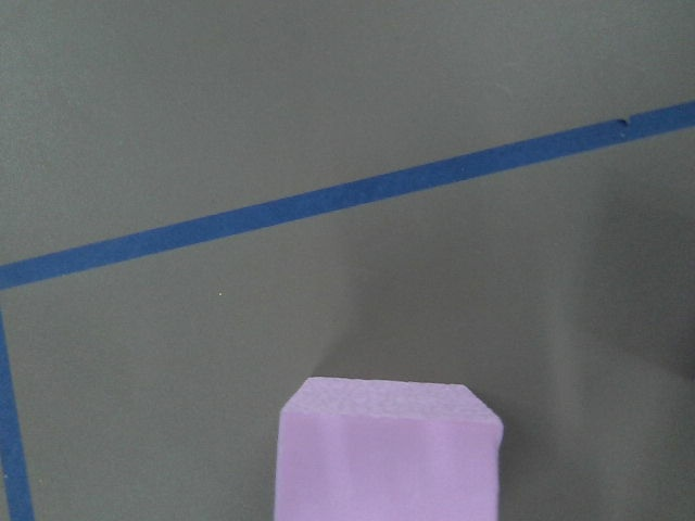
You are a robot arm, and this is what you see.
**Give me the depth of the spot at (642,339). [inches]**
7.6 inches

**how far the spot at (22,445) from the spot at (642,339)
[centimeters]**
24.9 centimeters

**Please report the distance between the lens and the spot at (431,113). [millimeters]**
203 millimeters

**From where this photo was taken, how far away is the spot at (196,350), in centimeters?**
20.2 centimeters

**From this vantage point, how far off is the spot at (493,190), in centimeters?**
19.9 centimeters

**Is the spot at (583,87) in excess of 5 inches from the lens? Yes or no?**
yes

